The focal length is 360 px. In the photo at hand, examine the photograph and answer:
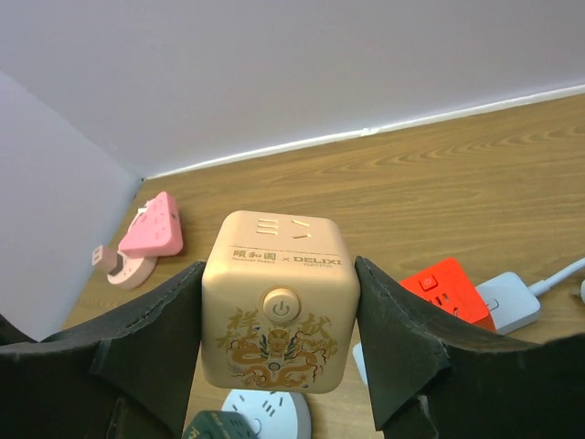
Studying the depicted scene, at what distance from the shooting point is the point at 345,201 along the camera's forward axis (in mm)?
525

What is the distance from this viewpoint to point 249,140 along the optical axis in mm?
700

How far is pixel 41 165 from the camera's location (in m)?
0.753

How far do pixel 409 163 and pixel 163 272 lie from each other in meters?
0.452

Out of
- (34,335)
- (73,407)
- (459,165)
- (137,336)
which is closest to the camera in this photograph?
(73,407)

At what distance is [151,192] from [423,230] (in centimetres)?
64.4

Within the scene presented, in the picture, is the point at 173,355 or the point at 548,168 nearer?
the point at 173,355

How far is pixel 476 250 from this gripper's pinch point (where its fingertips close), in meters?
0.316

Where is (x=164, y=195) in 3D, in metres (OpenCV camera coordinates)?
(-0.245, -0.051, 0.678)

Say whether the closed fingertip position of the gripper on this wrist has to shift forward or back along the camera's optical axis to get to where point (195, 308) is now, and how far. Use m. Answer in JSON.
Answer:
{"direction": "back", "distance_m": 0.022}

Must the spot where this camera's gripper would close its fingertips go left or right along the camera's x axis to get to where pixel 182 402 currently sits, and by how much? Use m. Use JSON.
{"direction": "left", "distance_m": 0.030}

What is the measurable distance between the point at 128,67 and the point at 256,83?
0.771 feet

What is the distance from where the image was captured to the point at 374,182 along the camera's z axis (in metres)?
0.517

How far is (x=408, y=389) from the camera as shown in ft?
0.255

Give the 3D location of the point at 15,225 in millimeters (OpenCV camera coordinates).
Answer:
(-551, 6, 705)

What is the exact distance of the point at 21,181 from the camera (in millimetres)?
719

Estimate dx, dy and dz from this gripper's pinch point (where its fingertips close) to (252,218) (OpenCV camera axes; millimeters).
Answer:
(-13, -21, 10)

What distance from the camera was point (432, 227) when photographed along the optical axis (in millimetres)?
432

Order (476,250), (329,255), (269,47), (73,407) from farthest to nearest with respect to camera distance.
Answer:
(269,47) → (476,250) → (329,255) → (73,407)

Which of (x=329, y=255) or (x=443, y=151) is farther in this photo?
(x=443, y=151)

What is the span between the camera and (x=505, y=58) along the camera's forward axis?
447 millimetres

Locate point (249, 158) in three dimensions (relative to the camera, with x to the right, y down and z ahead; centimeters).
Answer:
(-8.9, -12.5, 71.4)

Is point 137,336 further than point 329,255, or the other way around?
point 329,255

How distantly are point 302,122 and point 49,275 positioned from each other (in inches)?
24.06

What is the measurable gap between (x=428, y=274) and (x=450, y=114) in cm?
31.1

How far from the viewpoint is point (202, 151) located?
77.1cm

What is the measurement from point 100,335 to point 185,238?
610 mm
